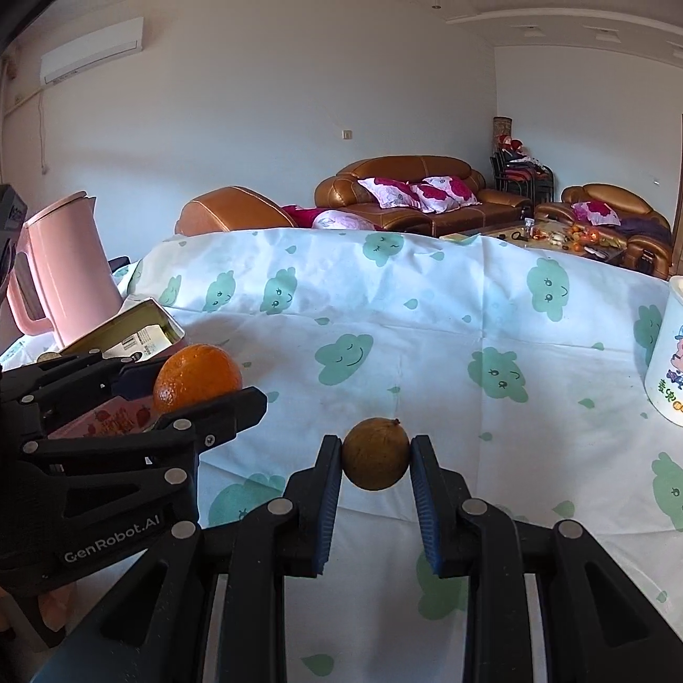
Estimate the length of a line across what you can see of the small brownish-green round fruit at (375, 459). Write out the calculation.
Actual size ~ 2.7 cm
Edge pixels: (375, 417), (375, 490)
Size in the image = 490 - 417 = 73 px
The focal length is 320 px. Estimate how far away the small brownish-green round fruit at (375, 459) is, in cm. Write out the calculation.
Distance = focal length * actual size / size in the image = 320 * 2.7 / 73 = 11.8 cm
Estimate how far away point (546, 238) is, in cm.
158.7
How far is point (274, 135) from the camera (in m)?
1.967
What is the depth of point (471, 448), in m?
0.181
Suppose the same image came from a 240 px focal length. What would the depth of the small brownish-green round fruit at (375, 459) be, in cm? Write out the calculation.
Distance = focal length * actual size / size in the image = 240 * 2.7 / 73 = 8.9 cm
